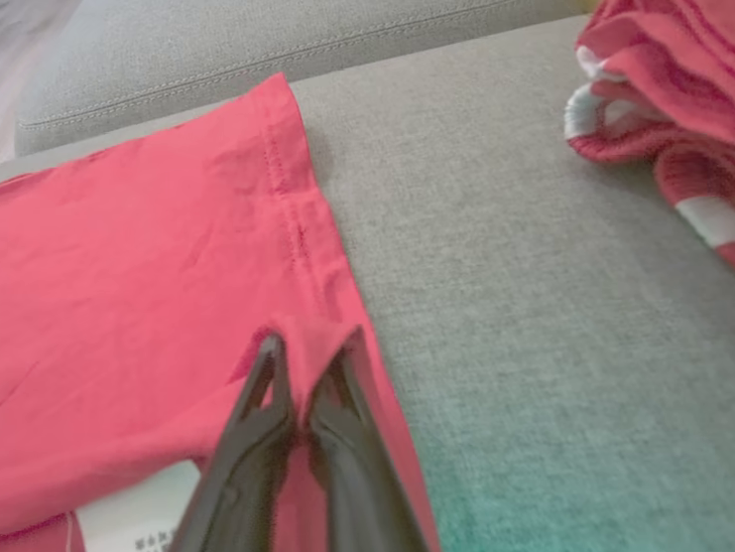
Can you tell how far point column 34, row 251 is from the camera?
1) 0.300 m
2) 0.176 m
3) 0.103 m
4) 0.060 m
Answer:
2
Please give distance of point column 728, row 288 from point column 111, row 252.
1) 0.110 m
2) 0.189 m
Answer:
2
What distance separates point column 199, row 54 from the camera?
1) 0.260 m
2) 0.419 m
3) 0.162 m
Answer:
2
